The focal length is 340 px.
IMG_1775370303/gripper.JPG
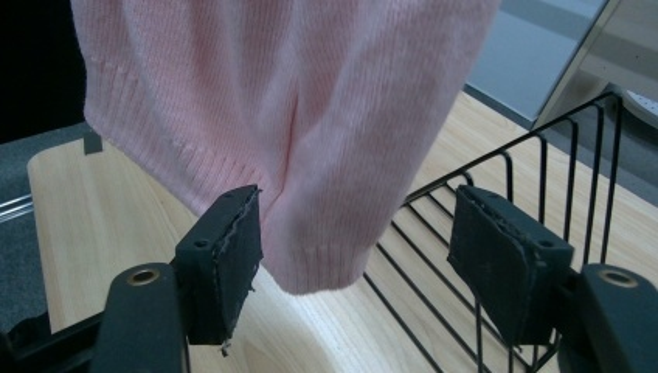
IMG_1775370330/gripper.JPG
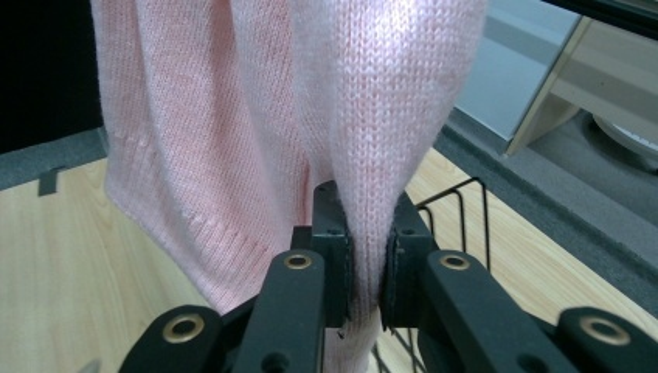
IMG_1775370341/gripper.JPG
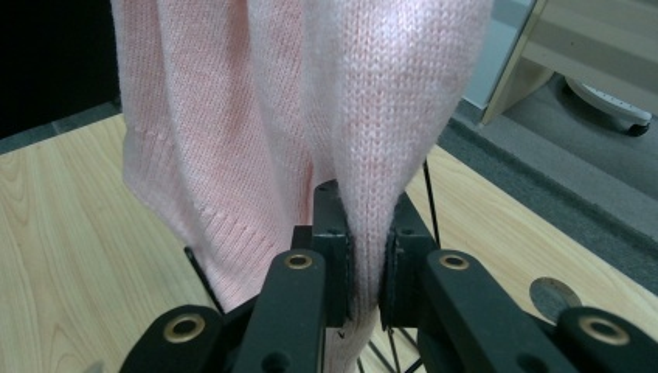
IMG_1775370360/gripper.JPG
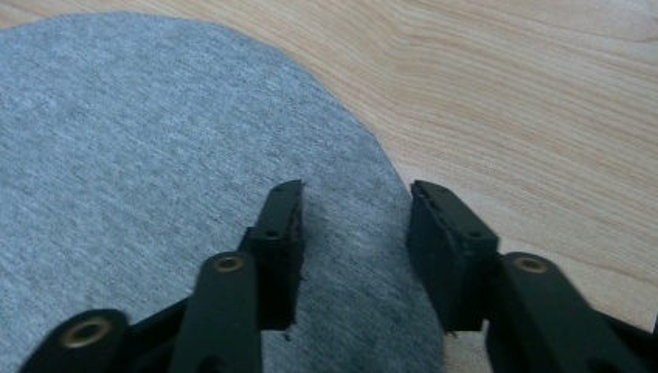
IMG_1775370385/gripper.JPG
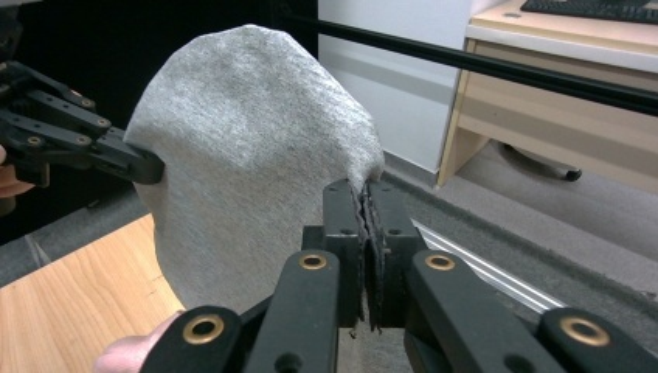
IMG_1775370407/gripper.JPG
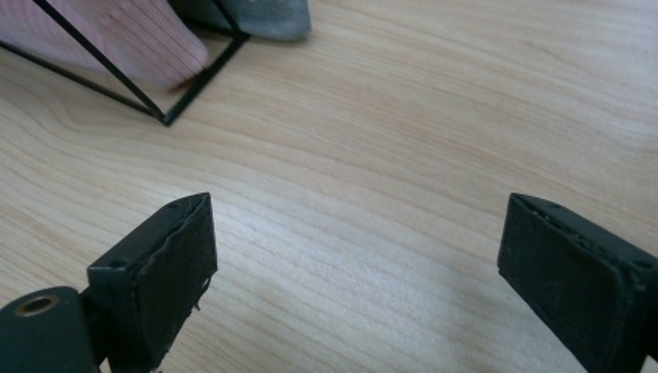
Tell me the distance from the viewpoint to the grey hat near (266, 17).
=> 17.7 centimetres
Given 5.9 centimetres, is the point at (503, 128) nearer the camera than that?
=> nope
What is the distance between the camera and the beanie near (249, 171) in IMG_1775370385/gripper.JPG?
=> 17.8 centimetres
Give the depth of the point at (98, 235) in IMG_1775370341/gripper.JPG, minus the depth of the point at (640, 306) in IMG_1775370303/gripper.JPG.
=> 30.8 centimetres
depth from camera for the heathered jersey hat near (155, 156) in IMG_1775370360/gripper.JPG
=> 11.5 centimetres
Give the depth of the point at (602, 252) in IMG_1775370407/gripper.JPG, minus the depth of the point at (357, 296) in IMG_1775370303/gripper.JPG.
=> -24.7 centimetres
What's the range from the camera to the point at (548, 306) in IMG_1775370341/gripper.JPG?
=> 32.9 centimetres
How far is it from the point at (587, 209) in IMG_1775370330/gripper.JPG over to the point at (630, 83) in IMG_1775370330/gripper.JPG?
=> 46.9 centimetres
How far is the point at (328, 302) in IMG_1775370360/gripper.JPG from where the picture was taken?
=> 9.9 centimetres
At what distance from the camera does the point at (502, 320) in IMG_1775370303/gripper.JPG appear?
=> 7.7 centimetres
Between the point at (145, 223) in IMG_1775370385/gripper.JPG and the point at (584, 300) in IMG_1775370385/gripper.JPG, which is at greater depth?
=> the point at (584, 300) in IMG_1775370385/gripper.JPG
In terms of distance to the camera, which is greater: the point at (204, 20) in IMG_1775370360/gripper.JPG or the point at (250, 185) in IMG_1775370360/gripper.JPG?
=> the point at (204, 20) in IMG_1775370360/gripper.JPG
